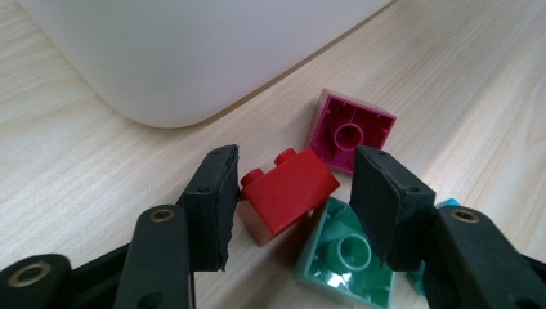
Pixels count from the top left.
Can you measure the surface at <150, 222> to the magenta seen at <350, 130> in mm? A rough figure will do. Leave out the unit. 95
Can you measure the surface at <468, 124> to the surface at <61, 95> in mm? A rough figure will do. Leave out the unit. 225
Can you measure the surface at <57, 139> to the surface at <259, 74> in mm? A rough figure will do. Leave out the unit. 95
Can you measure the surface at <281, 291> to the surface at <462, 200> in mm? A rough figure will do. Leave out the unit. 107
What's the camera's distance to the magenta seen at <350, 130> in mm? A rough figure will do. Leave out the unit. 130
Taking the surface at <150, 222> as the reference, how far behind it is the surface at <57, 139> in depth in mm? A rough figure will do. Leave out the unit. 59
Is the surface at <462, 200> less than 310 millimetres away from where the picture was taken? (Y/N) Y
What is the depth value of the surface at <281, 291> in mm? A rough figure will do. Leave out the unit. 112
